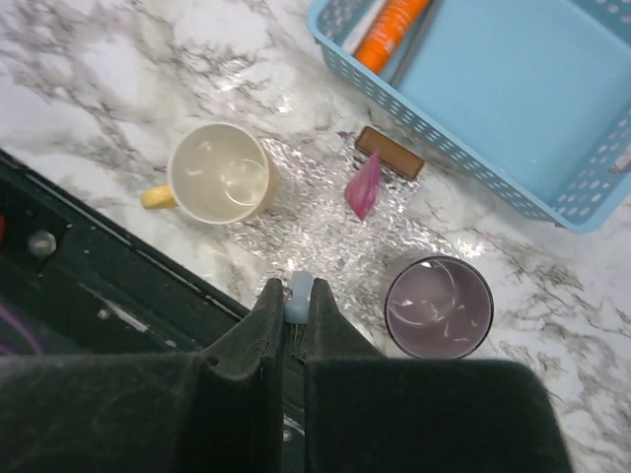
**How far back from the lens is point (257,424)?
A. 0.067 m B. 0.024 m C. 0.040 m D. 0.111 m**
A. 0.067 m

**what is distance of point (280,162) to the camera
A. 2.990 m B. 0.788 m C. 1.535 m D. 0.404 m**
D. 0.404 m

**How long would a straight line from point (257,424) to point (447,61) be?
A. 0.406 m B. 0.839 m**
A. 0.406 m

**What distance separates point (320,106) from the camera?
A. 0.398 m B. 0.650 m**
A. 0.398 m

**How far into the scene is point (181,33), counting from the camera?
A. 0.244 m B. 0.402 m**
B. 0.402 m

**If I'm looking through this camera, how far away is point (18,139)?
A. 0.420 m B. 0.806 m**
A. 0.420 m

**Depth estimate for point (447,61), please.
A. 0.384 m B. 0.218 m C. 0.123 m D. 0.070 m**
A. 0.384 m

